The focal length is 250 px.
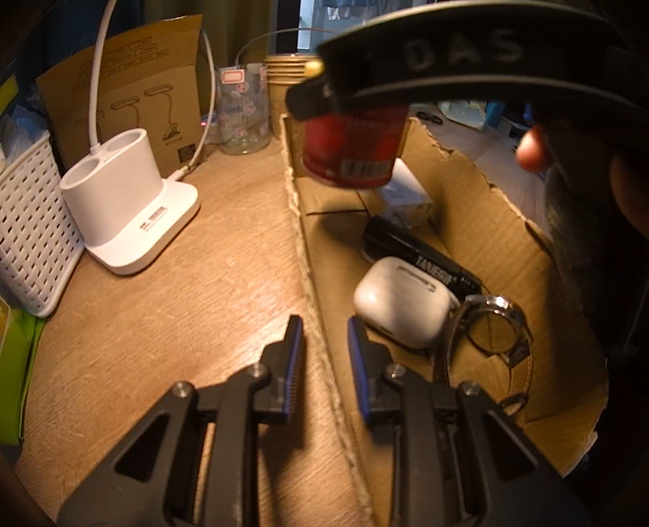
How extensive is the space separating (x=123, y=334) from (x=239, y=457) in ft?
0.418

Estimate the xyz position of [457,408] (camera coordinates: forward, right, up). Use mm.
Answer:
(61, 43, -47)

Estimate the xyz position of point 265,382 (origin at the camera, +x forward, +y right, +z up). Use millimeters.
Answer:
(73, -19, -40)

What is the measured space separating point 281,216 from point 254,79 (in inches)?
5.97

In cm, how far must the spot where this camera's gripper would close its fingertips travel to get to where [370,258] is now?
6.0

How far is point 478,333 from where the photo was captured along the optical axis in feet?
0.397

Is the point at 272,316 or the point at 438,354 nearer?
the point at 438,354

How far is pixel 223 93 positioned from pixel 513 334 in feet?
1.013

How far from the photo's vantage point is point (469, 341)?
126 millimetres

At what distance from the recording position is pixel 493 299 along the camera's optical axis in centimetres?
10.7

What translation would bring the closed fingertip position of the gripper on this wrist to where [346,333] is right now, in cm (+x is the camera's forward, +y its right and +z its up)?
(0.2, 1.4, -0.4)

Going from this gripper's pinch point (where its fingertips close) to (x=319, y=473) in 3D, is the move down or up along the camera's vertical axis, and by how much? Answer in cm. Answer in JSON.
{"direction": "down", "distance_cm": 6.3}

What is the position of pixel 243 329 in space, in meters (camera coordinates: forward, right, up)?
(0.130, -0.043, -0.038)

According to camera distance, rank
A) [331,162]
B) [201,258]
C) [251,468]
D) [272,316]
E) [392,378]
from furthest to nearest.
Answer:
1. [201,258]
2. [272,316]
3. [331,162]
4. [392,378]
5. [251,468]

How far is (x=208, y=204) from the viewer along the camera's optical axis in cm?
19.6

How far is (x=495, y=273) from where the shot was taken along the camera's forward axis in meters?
0.132

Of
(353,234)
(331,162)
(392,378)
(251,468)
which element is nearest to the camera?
(251,468)

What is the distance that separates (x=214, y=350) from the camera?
12.0cm

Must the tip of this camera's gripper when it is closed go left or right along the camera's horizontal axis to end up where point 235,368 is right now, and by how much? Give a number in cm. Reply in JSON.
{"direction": "left", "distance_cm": 4.5}

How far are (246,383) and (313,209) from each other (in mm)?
147

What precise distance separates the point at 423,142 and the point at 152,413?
0.799 feet

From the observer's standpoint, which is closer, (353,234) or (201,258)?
(201,258)

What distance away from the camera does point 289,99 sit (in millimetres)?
96

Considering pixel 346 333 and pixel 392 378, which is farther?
pixel 346 333

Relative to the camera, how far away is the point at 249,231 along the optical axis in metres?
0.179

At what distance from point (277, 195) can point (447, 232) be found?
0.477ft

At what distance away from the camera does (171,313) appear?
0.427 feet
